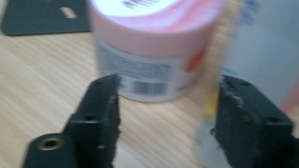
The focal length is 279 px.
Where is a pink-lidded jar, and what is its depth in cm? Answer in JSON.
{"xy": [155, 28], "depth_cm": 17.0}
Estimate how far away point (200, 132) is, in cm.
18.1
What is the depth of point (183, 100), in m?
0.22
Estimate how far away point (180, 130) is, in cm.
20.6
